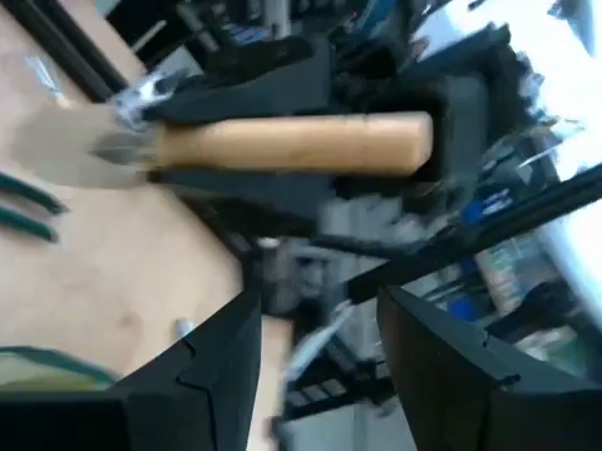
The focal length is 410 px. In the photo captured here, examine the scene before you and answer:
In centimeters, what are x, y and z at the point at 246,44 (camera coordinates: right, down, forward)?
(-2.4, -8.1, 18.0)

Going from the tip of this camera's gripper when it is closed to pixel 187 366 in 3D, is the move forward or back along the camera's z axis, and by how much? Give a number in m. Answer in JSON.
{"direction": "back", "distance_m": 0.046}

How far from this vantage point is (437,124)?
173mm

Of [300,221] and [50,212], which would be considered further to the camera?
[50,212]

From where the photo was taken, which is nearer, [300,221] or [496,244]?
[300,221]

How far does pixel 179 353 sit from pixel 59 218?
39.3cm

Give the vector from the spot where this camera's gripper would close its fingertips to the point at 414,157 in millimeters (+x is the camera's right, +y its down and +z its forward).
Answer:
(34, -43, 31)

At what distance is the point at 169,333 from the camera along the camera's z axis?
44.7cm

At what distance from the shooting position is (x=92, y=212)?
0.43 m

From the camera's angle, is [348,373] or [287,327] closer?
[287,327]

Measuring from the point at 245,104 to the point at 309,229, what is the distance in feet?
0.20

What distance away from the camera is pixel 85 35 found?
0.54 meters

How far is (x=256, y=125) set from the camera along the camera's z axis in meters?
0.14

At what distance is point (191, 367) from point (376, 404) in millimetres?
828

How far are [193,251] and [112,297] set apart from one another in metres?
0.16

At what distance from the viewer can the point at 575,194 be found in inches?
21.11

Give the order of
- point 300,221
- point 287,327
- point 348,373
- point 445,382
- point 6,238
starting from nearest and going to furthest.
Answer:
point 445,382 → point 300,221 → point 6,238 → point 287,327 → point 348,373

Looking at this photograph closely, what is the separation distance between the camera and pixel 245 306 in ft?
0.30

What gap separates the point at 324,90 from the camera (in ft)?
0.54

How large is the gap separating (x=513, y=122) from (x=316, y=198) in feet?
0.41

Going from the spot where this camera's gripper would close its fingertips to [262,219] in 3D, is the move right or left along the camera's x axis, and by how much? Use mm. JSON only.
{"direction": "left", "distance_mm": 22}

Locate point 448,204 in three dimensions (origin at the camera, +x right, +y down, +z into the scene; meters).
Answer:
(0.063, -0.009, 0.177)

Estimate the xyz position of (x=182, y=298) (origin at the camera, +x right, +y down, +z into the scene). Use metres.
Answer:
(-0.146, 0.090, 0.490)

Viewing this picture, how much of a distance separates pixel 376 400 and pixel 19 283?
2.209ft

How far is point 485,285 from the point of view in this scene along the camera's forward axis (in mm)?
4413

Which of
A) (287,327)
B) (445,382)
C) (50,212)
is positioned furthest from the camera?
(287,327)

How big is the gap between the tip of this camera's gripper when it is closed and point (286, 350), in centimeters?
55.6
